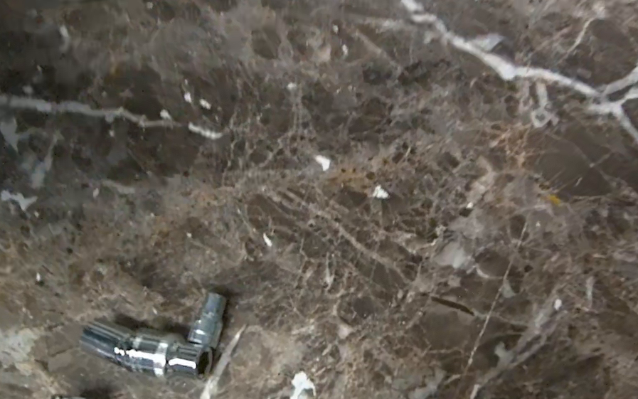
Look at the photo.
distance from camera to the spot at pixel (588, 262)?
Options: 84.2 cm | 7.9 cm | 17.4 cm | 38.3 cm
17.4 cm
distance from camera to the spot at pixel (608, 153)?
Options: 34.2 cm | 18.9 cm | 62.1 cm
18.9 cm
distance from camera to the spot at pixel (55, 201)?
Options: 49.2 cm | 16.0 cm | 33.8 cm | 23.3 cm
23.3 cm
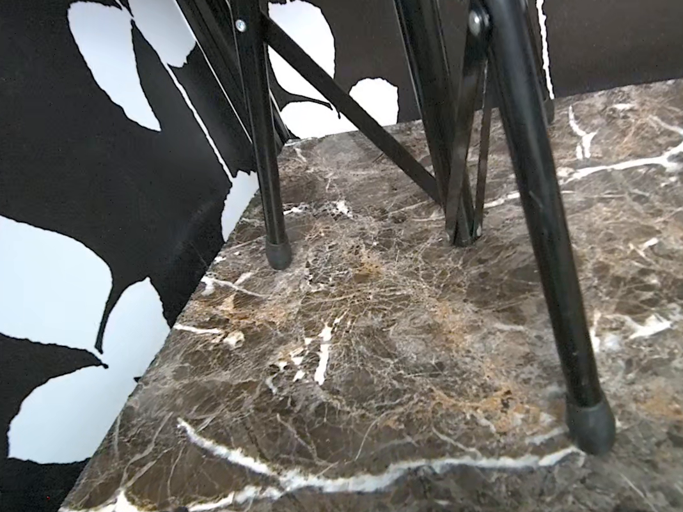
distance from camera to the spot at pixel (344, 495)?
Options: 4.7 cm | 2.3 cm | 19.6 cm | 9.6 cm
19.6 cm
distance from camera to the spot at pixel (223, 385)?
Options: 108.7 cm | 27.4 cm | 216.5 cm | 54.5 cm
27.4 cm
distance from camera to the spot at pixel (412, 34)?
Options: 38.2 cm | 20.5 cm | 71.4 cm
20.5 cm
